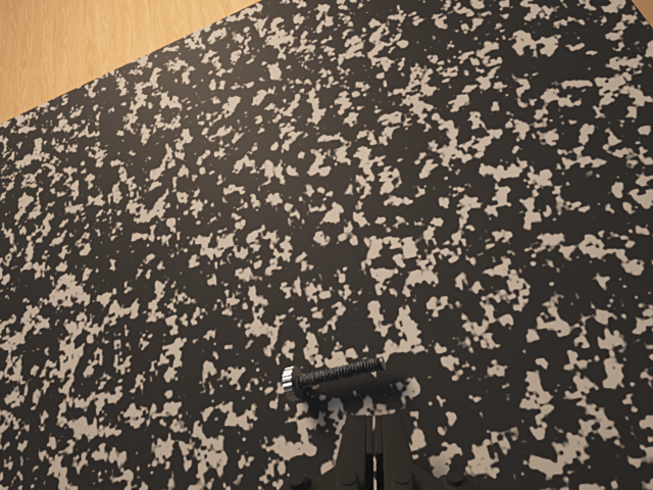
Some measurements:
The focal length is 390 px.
Operator: Guess how far the surface at 221,76 is from the lens. Report lengths in cm.
Robot: 26.0 centimeters
Operator: Guess how far the bolt at 299,381 is from the lens. Report lengths in cm.
Robot: 17.5 centimeters
Operator: Guess how far the surface at 583,257 is from the lens. Report lengths in cm.
Robot: 15.8 centimeters
Operator: Guess how far the surface at 440,178 is from the lens. Report lengths in cm.
Robot: 19.0 centimeters
Operator: Guess how far the surface at 589,3 is from the lens. Report lengths in cm.
Robot: 19.0 centimeters
Operator: Guess how far the surface at 646,215 is from the lens. Report lengths in cm.
Robot: 15.4 centimeters
